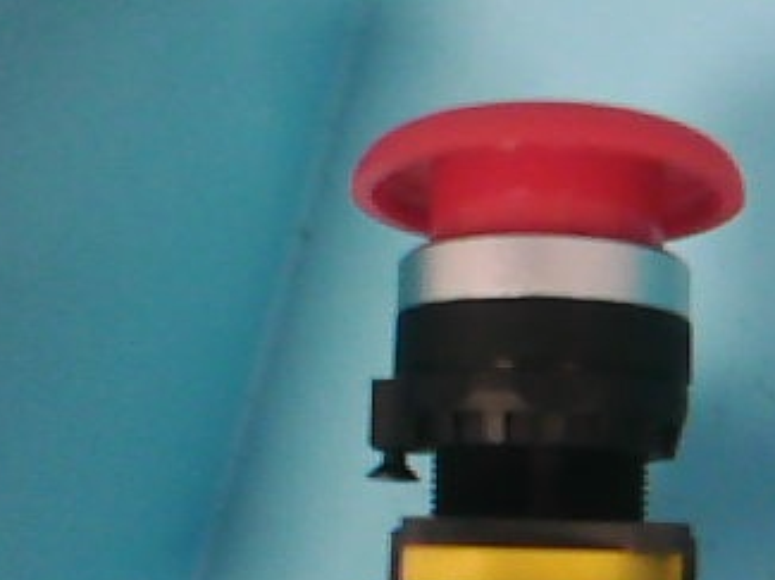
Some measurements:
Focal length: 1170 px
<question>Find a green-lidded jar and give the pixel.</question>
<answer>This image doesn't seem to have a green-lidded jar in it.</answer>
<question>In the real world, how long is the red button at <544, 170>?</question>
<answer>3.7 cm</answer>
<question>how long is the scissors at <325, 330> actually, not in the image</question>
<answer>I can't see the scissors here.</answer>
